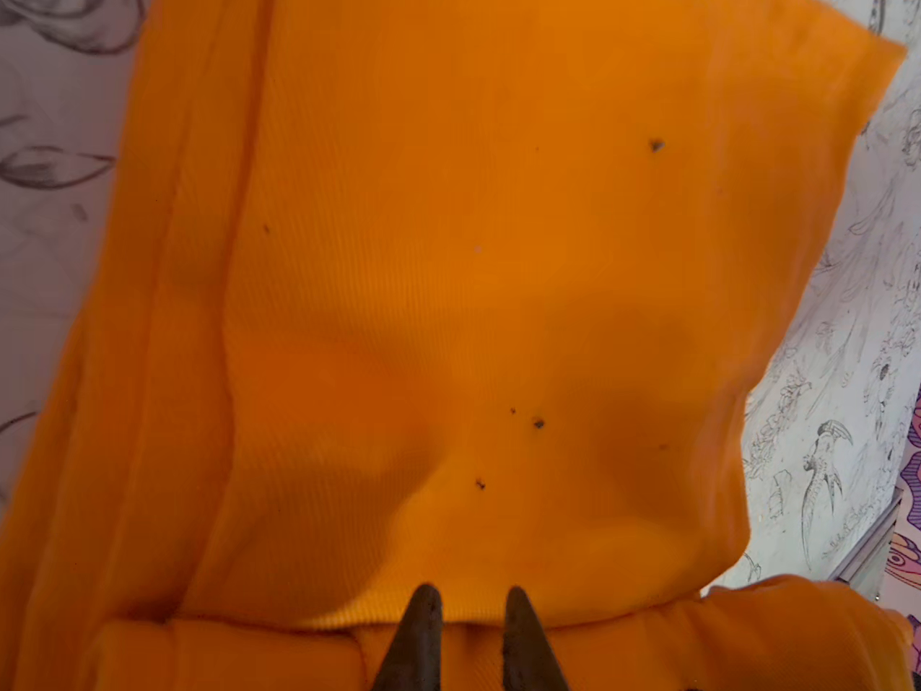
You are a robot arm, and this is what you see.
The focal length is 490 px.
> How far do you have to raise or lower the gripper, in its own frame, to point straight at the ribbed orange waistband cloth at [490, 141]?
up 7.6 centimetres
> How far must the jaws travel forward to reach the level of the ribbed orange waistband cloth at [490, 141]?
5.2 centimetres
> Exercise: find the lateral displacement from the fingertips to the ribbed orange waistband cloth at [490, 141].
right 0.3 centimetres
